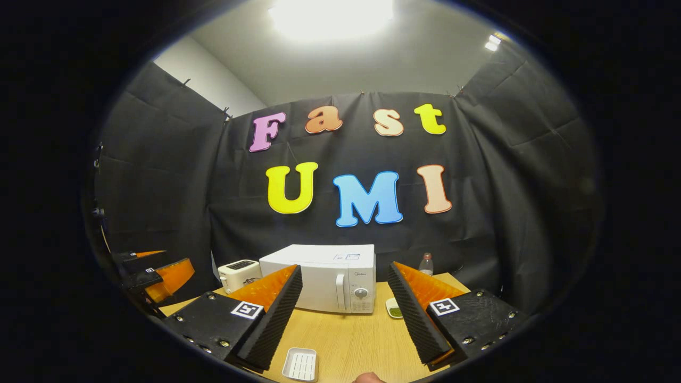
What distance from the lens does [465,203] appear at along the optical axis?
76.4 cm

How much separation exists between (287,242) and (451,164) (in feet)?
3.419

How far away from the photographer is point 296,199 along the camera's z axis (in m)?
0.878

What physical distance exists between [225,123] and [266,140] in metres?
0.469

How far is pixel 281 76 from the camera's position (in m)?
1.665

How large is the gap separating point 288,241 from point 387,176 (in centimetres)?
64.8

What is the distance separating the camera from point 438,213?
79.3 cm

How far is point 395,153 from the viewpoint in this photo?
87.7 cm

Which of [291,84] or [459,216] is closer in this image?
[459,216]

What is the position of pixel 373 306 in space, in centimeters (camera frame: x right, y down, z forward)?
(11.1, 44.3, 47.3)

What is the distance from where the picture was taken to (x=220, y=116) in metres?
0.948

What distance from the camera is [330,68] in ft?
5.104

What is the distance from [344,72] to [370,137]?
1.554 metres

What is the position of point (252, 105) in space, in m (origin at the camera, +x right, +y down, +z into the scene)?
(-1.261, -1.442, 1.861)

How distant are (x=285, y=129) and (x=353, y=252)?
2.974 feet

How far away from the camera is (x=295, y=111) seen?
997mm

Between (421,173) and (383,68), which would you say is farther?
(383,68)

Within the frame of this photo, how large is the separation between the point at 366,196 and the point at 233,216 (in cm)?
81.2

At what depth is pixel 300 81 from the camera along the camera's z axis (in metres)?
1.783

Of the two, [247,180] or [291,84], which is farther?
[291,84]

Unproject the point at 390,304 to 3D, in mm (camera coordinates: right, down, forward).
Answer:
(179, 456, 490)
